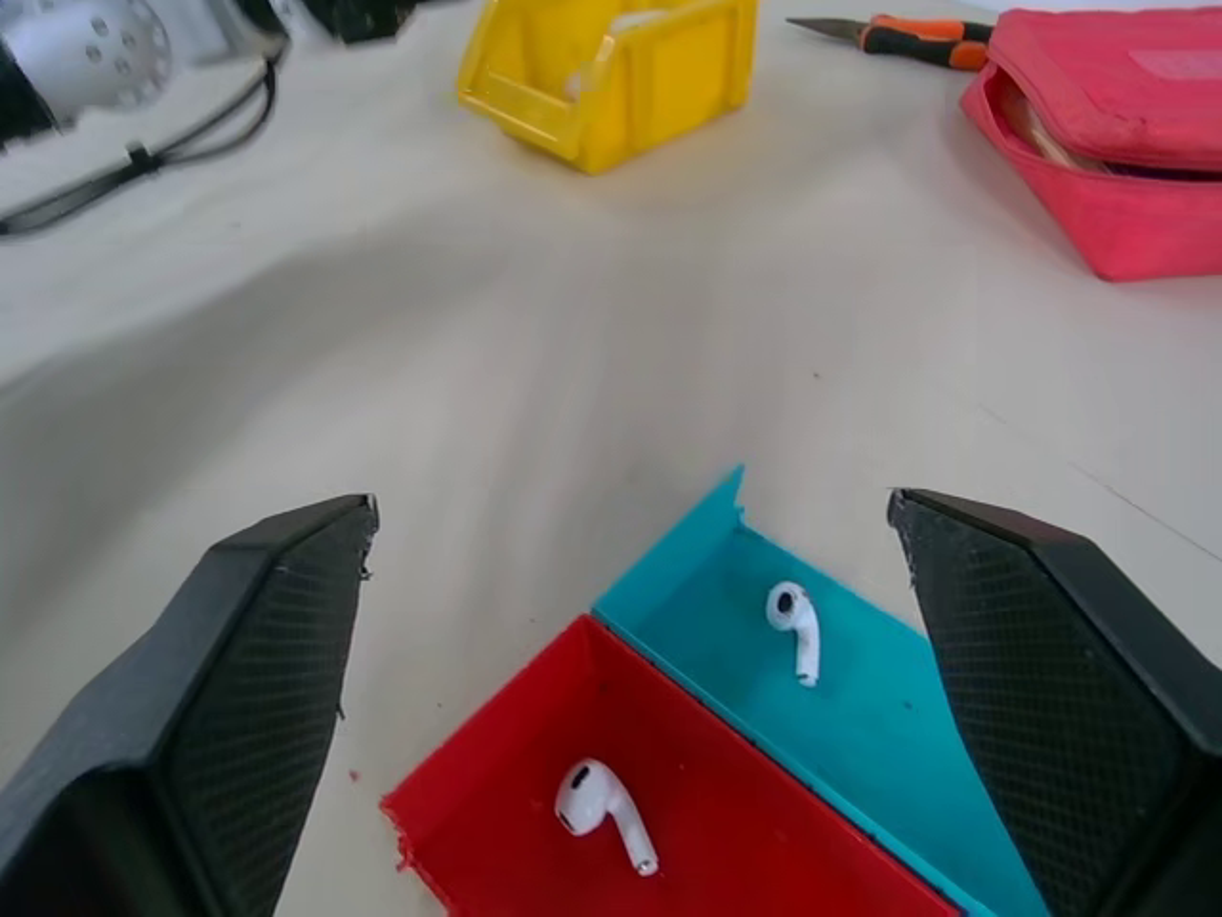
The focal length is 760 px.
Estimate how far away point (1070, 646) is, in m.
0.066
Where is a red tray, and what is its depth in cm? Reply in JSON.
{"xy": [745, 839], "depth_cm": 19.8}
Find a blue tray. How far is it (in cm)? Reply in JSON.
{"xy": [684, 625], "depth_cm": 24.2}
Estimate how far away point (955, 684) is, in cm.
8.6
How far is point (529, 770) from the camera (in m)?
0.215
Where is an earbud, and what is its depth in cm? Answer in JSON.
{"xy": [592, 791], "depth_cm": 19.4}
